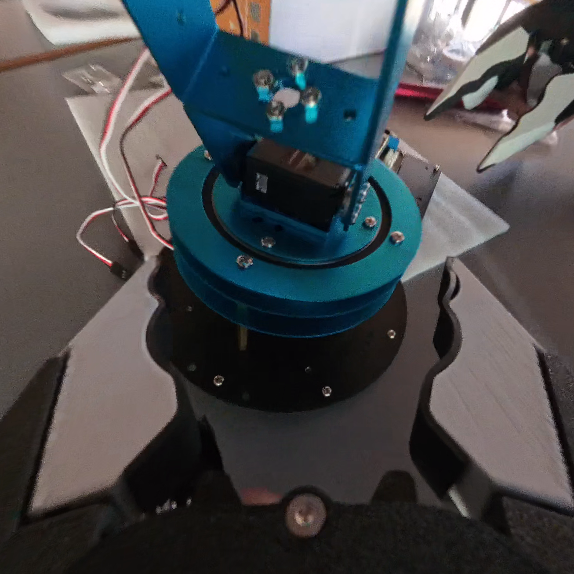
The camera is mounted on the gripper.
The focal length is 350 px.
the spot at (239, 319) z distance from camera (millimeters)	154
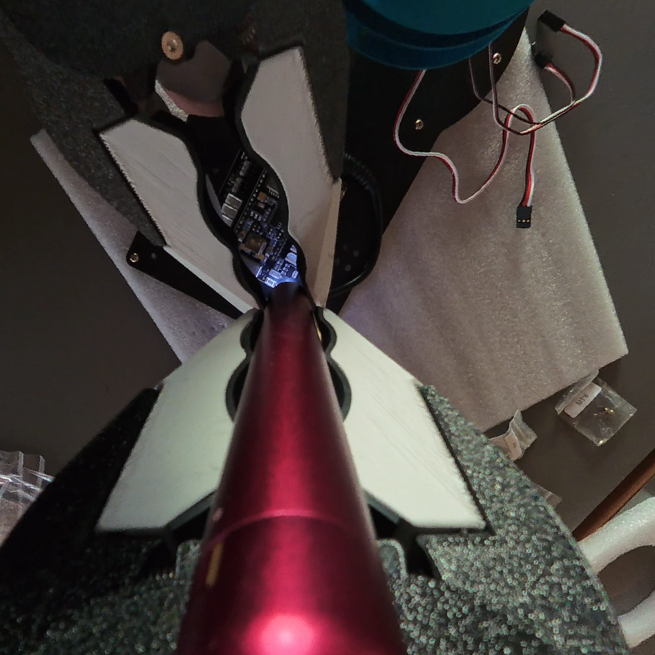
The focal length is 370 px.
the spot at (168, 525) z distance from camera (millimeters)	59
